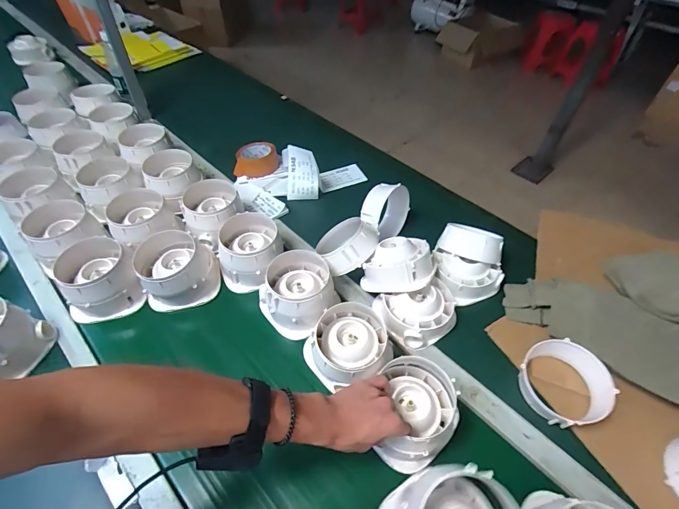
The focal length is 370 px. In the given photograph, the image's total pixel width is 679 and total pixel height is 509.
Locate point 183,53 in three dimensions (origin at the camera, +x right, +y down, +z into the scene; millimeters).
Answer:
(-508, -655, 1193)

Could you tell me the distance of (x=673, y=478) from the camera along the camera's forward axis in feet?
1.71

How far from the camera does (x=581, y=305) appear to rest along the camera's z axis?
0.65m

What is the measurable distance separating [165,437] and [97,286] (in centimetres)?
41.6

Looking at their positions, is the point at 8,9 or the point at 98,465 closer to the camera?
the point at 98,465

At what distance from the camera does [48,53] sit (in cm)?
123.9

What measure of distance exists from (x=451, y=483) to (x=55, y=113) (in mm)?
1148

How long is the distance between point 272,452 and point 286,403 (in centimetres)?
17.8

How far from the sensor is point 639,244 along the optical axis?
0.74 metres

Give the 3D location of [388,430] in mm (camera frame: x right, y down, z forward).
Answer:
(61, 220, 458)

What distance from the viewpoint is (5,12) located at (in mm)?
1443

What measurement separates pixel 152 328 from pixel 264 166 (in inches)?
18.93

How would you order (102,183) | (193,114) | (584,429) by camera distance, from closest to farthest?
(584,429) < (102,183) < (193,114)

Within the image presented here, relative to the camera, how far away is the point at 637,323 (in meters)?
0.61

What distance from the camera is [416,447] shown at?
1.664 ft

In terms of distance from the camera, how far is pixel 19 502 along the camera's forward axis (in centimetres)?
49.3

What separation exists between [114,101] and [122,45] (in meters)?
0.25

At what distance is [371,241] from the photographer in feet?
2.38

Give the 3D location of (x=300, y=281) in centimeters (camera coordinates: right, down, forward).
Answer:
(-7.4, 5.3, 70.6)

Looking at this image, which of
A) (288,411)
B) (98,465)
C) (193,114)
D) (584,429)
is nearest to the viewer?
(288,411)

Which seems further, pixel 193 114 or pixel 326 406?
pixel 193 114

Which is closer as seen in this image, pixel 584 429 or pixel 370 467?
pixel 370 467

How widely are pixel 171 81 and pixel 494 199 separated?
1.84 m
